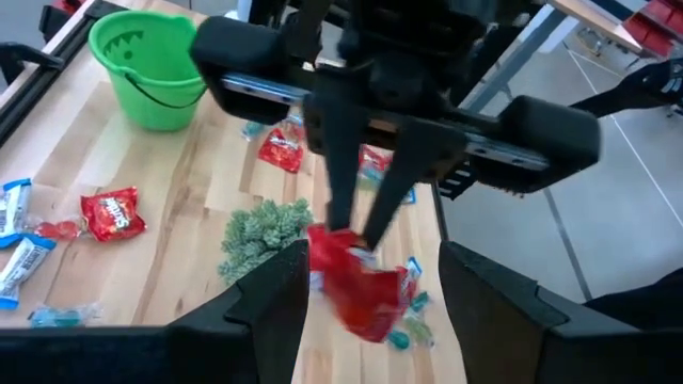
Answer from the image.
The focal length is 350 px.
1. Project the fingertip-to-spiky green plant vector onto the approach axis: how long is it? Reply in plain English.
In the pointing direction, the distance still to close between the jaws and the spiky green plant is 28.0cm.
2. What's the left-right separation from the fingertips to the spiky green plant? Reply in plain English.
Centering the tool tip on the spiky green plant calls for a sideways translation of 11.0cm to the left.
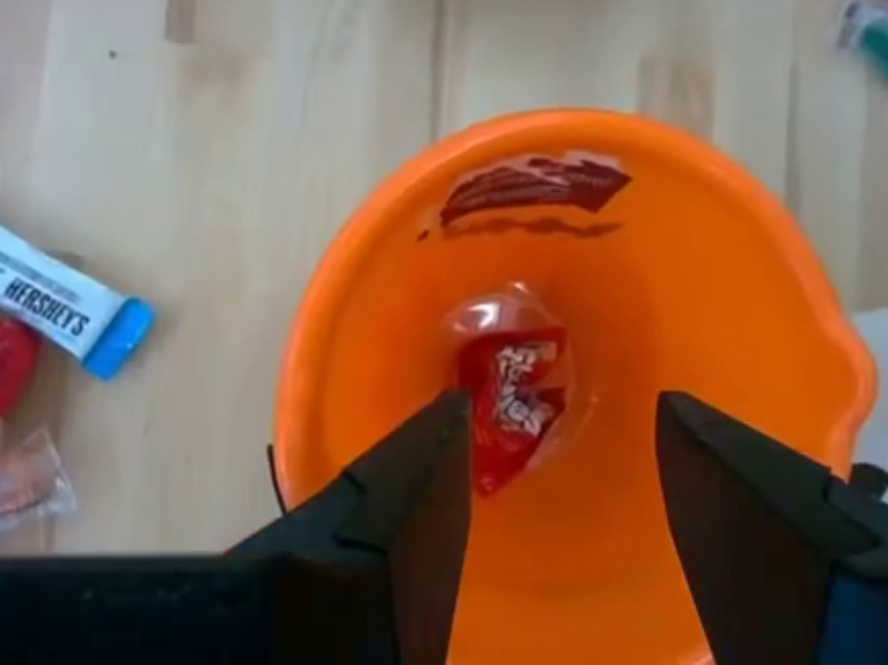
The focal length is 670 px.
3. Project the fingertip-to-orange bucket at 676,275 vector onto the approach axis: how long is it? Reply in plain English.
In the pointing direction, the distance still to close between the jaws and the orange bucket is 14.1cm.
4. What's the left-right separation from the fingertips to the orange bucket? Reply in plain English.
Centering the tool tip on the orange bucket calls for a sideways translation of 5.3cm to the right.
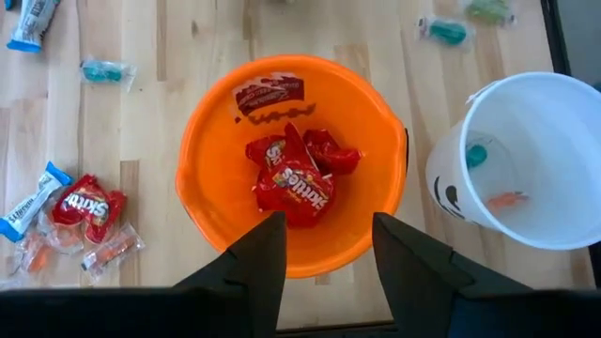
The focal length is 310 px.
5. Project the fingertip-to-red candy packet at 92,206 vector onto the approach axis: how long is it? Reply in plain English.
In the pointing direction, the distance still to close between the jaws and the red candy packet at 92,206 is 19.1cm.
6. What's the left-right separation from the fingertips to the orange bucket at 339,104? Reply in plain English.
Centering the tool tip on the orange bucket at 339,104 calls for a sideways translation of 2.1cm to the right.
